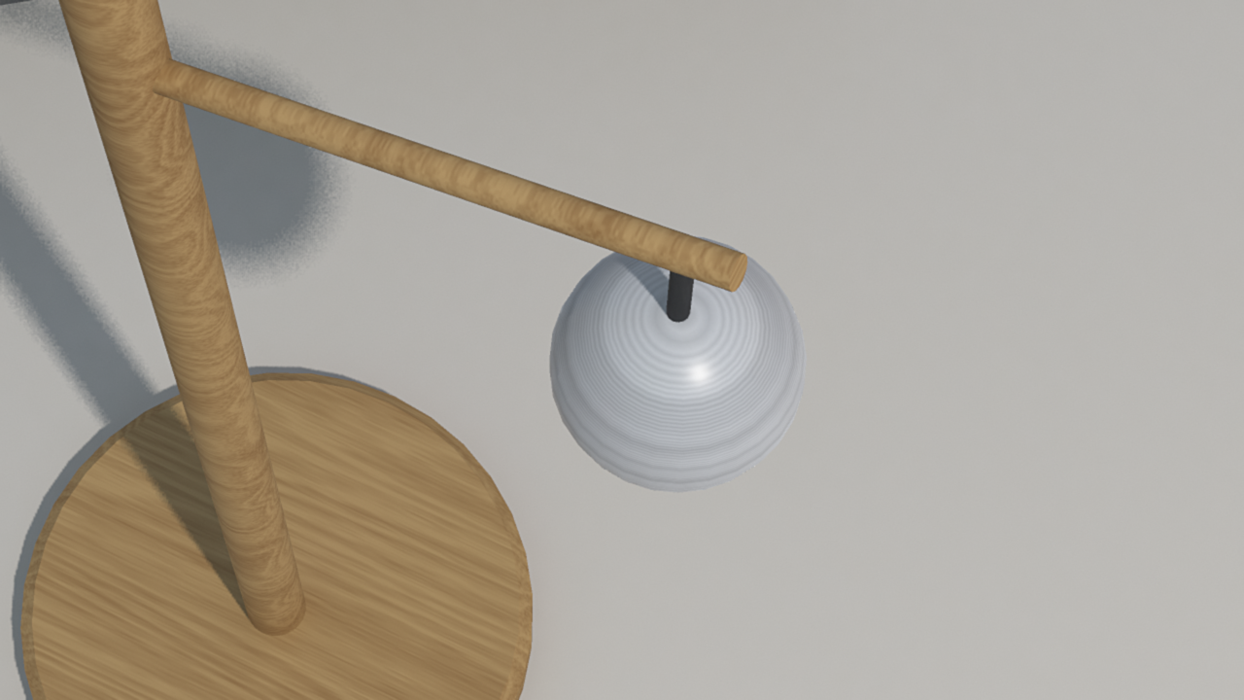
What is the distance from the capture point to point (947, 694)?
73.8 cm

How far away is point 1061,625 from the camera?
745mm

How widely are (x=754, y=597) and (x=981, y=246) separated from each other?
0.345 ft

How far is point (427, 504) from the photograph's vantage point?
2.419 feet

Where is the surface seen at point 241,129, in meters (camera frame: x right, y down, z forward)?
(-0.093, -0.054, 0.786)

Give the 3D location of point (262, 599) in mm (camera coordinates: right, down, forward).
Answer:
(-78, 54, 699)

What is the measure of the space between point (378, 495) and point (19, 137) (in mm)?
133

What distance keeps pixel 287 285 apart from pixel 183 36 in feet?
0.24

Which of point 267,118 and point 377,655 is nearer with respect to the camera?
point 267,118

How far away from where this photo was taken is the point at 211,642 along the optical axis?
72.5 cm

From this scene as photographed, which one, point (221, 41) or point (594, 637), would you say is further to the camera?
point (221, 41)

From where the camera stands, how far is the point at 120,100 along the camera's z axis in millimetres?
464

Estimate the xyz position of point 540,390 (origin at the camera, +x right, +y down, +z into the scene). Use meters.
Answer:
(-0.019, 0.010, 0.763)

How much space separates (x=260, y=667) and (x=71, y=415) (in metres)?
0.08

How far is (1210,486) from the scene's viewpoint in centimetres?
75.8

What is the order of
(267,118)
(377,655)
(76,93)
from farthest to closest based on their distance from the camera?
(76,93) > (377,655) > (267,118)

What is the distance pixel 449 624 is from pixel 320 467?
1.90 inches

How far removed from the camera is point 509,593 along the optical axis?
730 mm

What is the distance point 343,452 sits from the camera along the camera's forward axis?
741mm

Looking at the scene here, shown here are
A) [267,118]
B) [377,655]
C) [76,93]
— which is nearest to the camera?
[267,118]

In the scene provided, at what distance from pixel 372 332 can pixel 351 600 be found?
7.2 cm

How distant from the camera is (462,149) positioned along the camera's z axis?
78.5 cm
